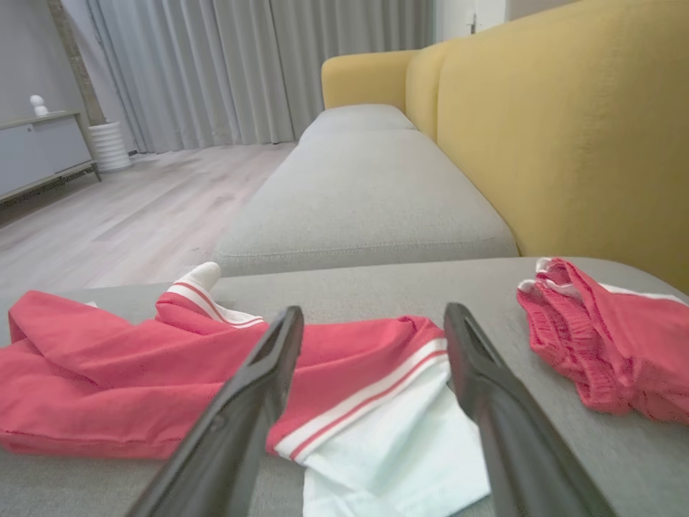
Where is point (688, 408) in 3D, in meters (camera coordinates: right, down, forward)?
(0.207, 0.089, 0.187)

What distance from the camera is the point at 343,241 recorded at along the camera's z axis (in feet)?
1.999

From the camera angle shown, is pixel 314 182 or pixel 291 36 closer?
pixel 314 182

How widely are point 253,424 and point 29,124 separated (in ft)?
9.714

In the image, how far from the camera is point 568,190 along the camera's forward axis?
0.519 m

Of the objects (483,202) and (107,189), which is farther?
(107,189)

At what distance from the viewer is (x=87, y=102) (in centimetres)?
294.2

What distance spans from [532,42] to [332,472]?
75.2 centimetres

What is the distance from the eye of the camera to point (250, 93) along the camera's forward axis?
3.464 metres

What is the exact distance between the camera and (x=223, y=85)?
348.6cm

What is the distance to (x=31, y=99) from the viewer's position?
251.2cm

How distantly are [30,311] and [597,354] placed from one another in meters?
0.470

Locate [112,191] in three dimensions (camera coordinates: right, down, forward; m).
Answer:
(-1.568, -0.449, 2.518)

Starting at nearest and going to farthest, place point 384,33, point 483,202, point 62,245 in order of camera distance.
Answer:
point 483,202, point 62,245, point 384,33

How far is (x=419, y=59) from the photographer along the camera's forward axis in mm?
1968

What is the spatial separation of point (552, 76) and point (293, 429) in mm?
607

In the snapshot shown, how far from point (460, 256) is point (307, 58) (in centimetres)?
332.7

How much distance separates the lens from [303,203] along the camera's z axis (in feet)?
2.378

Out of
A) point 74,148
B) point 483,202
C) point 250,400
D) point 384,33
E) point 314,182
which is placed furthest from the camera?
point 384,33

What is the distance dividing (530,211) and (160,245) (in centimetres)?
147.9

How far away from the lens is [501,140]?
2.409ft

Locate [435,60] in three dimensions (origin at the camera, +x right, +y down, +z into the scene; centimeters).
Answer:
(38.3, -83.0, 152.4)

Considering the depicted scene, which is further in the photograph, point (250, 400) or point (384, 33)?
point (384, 33)
